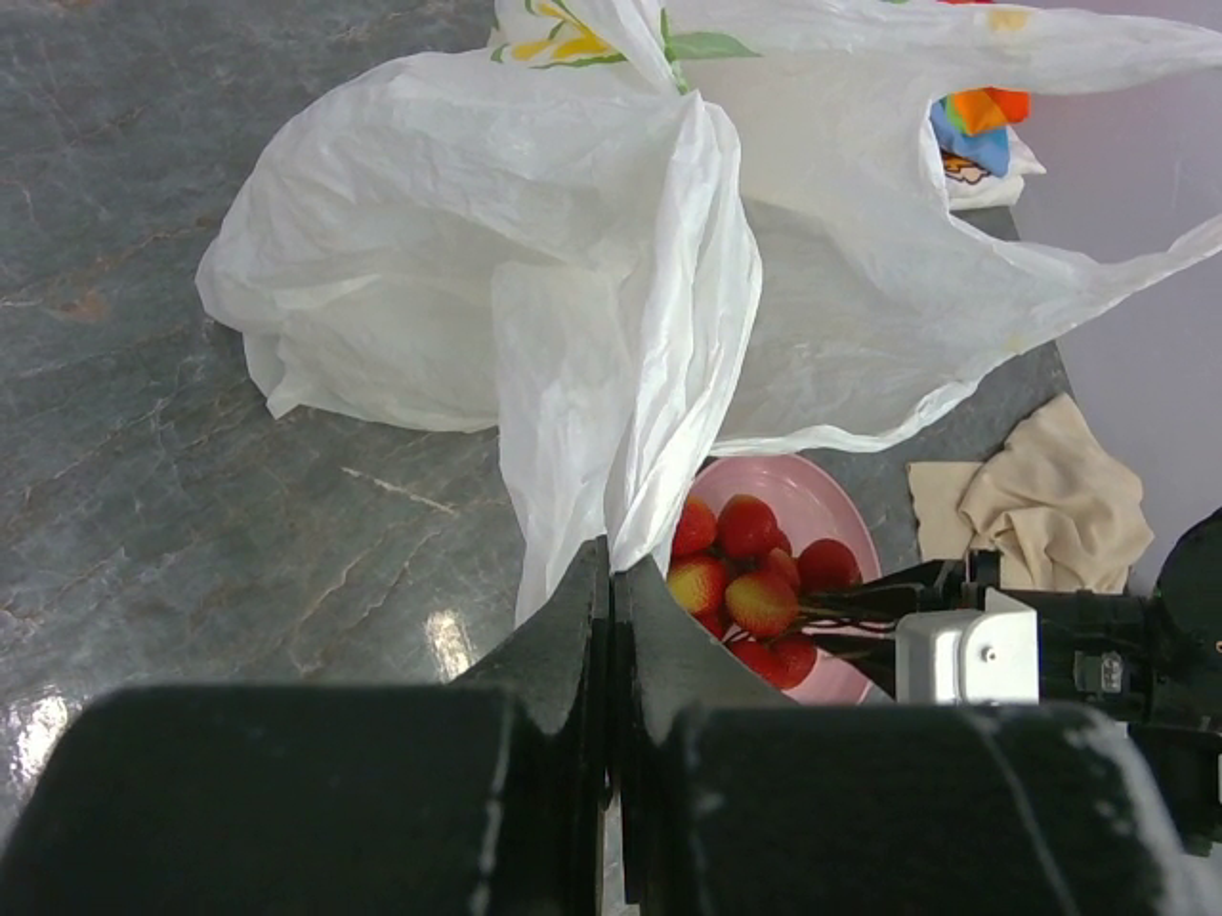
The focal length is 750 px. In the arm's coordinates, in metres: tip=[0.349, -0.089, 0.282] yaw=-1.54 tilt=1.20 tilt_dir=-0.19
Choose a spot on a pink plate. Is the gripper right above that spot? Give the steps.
Pink plate: pixel (808, 500)
Spot straight below the gripper: (613, 554)
Offset right in the image ≈ 0.306 m
Offset up in the image ≈ 0.092 m
Image right, in the arm's axes = (cos(yaw), sin(yaw)) = (cos(-1.54), sin(-1.54)) = (0.031, -1.000)
Image up, in the arm's axes = (-sin(yaw), cos(yaw)) = (1.000, 0.031)
Move = offset right * image right + offset up * image up = 0.306 * (0.031, -1.000) + 0.092 * (1.000, 0.031) = (0.101, -0.303) m
New position = tip + move = (0.349, -0.089) + (0.101, -0.303) = (0.450, -0.392) m
Length of the move = sqrt(0.101^2 + (-0.303)^2) = 0.319 m
Lined up (within 0.02 m)? 0.319 >= 0.02, so no
